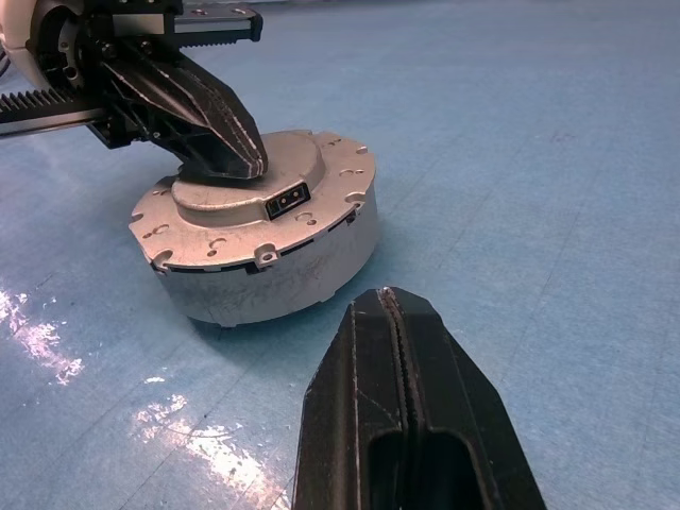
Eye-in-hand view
**Who's farther from the camera here, the point at (606, 356) or the point at (500, 133)?
[1] the point at (606, 356)
[2] the point at (500, 133)**
2

**How far back from the lens is the point at (159, 17)?
[1] 21.9 cm
[2] 15.5 cm
[3] 7.7 cm
[4] 11.0 cm**
2

**What distance is there between the point at (500, 133) and the point at (649, 300)?
[1] 27.1 cm
[2] 7.7 cm
[3] 4.1 cm
[4] 14.4 cm**
4

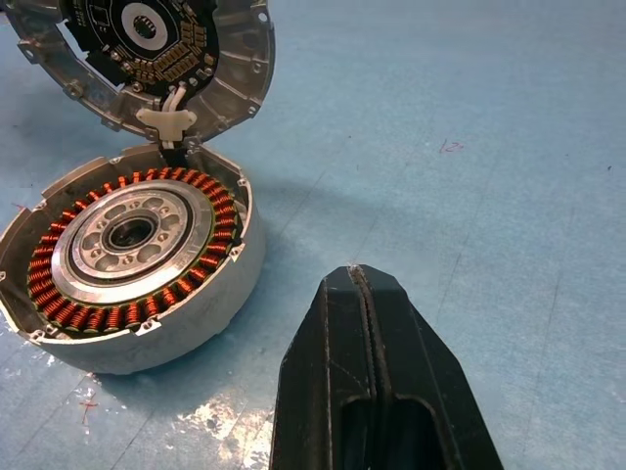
**Who's farther from the camera here, the point at (484, 174) or the point at (558, 352)?
[1] the point at (558, 352)
[2] the point at (484, 174)**
2

**How far back from the lens is the point at (576, 100)?
[1] 22.5 cm
[2] 47.2 cm**
1

**What distance is there between the point at (250, 246) and the point at (362, 171)?
[1] 13.2 cm
[2] 8.7 cm**
2

